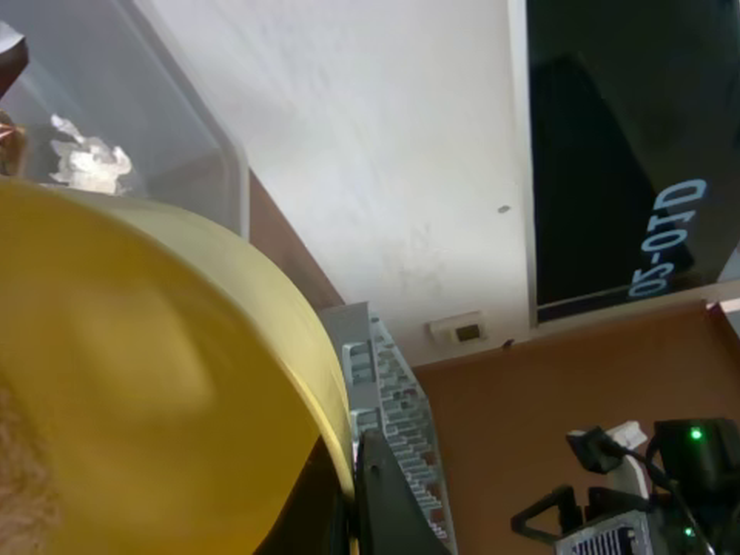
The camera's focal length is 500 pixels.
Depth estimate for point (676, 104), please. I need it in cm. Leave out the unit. 71.2
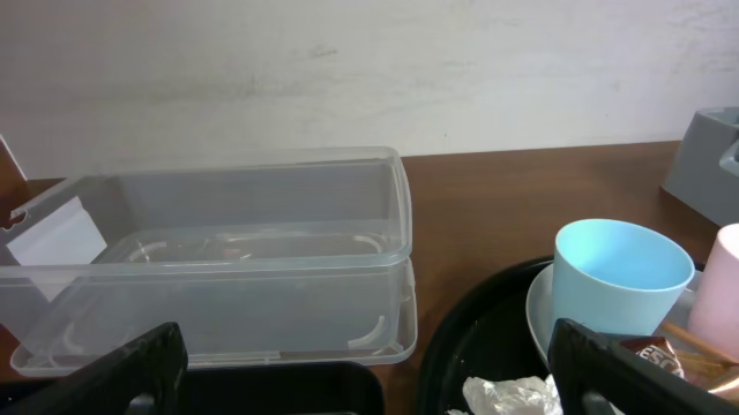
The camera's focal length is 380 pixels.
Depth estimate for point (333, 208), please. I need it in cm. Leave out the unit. 43.1
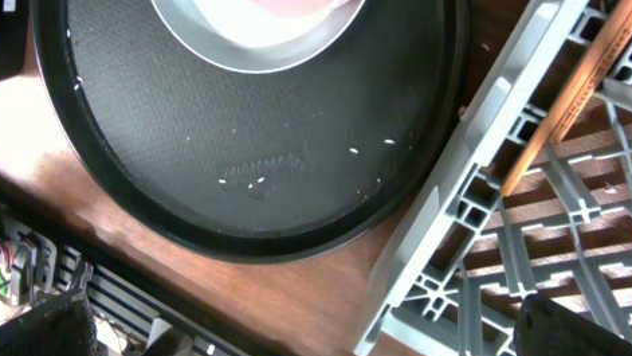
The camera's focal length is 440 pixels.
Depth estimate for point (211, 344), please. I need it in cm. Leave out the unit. 42.6
